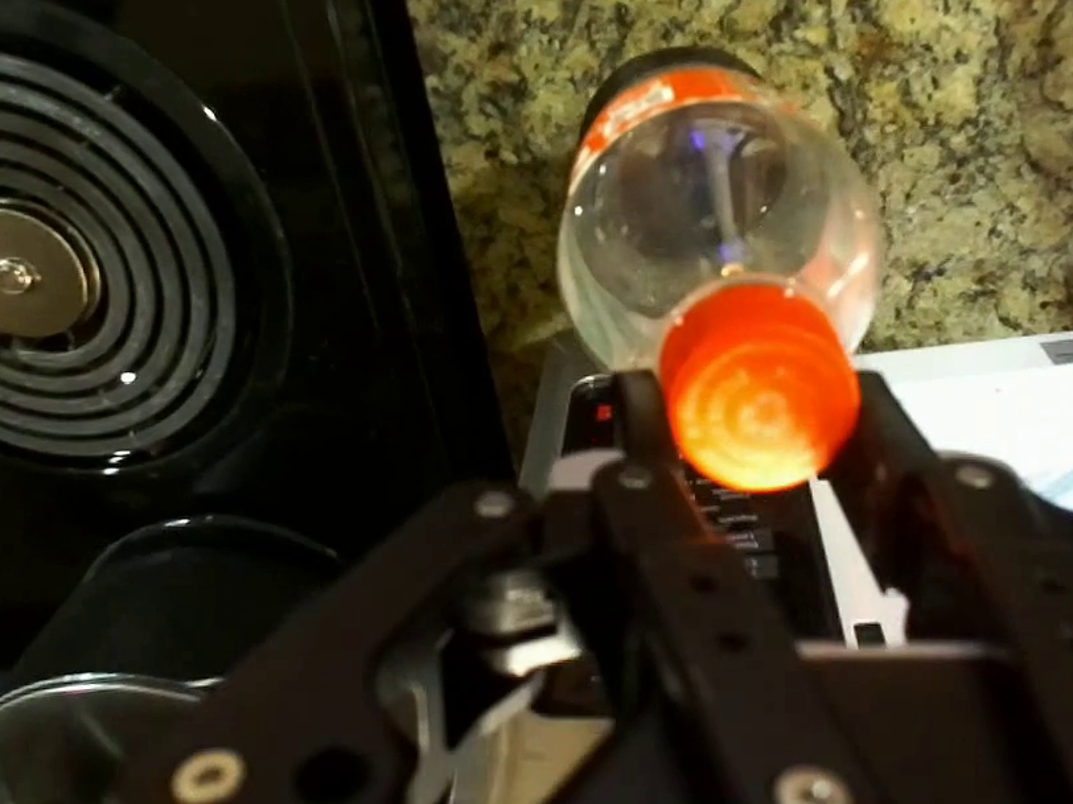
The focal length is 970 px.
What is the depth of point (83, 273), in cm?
41.2
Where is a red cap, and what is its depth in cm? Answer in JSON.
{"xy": [759, 378], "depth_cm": 14.9}
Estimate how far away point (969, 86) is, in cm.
41.4
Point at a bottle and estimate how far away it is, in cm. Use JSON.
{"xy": [723, 239], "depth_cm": 17.9}
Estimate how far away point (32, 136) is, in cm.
38.3
